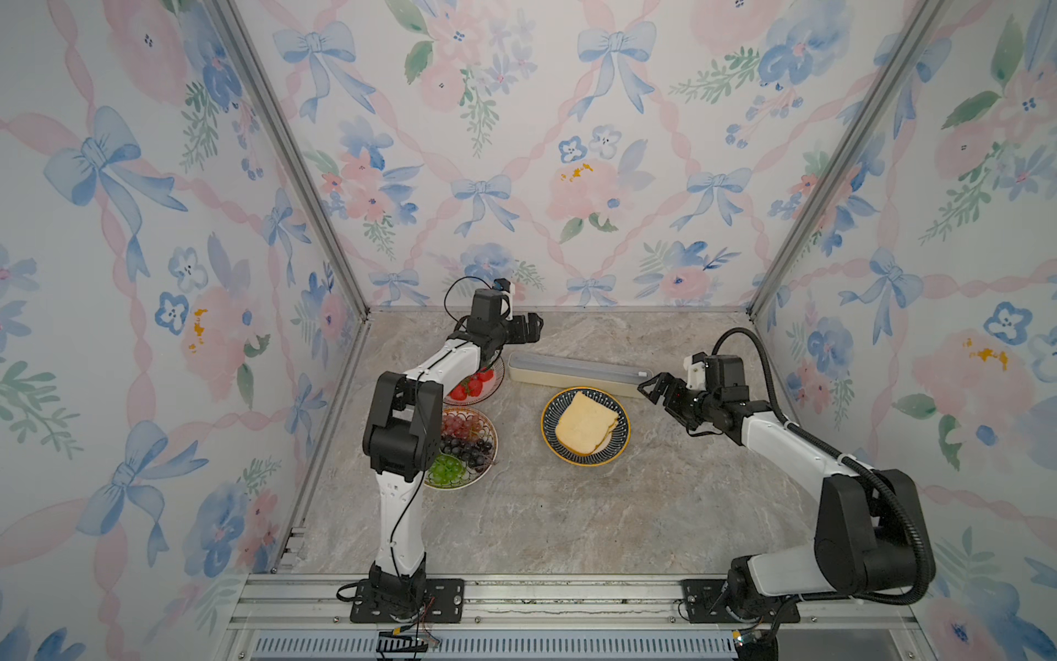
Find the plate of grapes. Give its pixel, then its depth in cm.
(472, 441), 92.9 cm
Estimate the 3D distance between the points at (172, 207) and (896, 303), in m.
1.24
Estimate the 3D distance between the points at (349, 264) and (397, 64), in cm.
53.1
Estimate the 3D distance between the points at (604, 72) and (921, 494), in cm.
97.0
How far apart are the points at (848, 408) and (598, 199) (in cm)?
73.9
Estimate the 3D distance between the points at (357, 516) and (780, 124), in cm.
121.6
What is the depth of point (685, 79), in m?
0.81
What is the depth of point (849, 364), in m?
0.90
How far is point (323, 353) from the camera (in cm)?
107.7
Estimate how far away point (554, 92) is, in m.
0.83
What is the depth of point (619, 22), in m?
0.75
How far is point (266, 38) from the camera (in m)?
0.75
